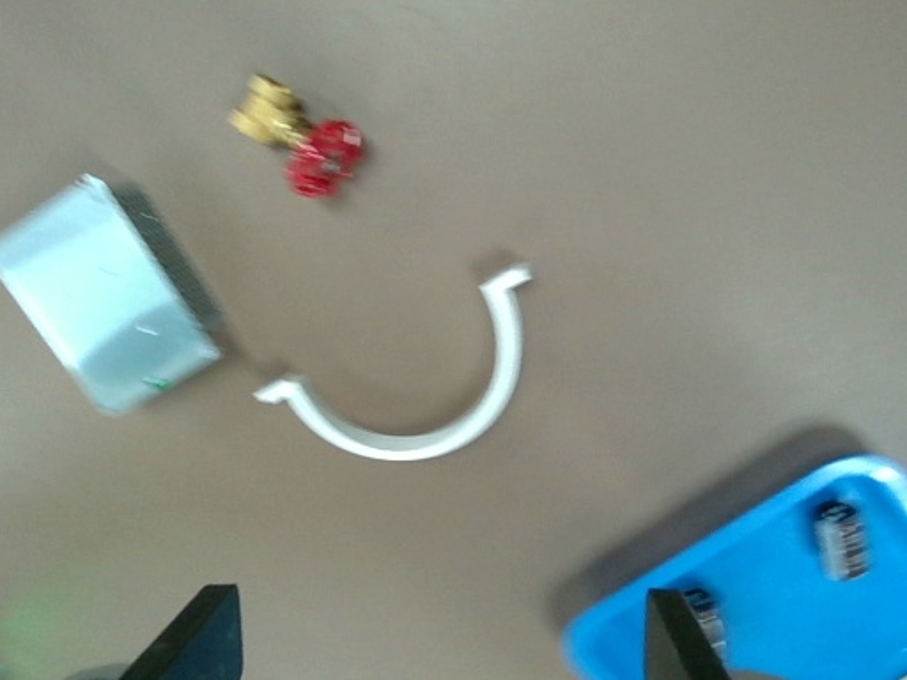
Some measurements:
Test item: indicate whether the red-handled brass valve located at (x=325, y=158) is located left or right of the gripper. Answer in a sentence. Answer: The answer is left.
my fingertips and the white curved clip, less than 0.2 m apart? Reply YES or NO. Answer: NO
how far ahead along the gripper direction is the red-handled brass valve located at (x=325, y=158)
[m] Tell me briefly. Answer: Approx. 0.245 m.
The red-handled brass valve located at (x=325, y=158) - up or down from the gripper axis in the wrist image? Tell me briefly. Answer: Up, in its own frame.
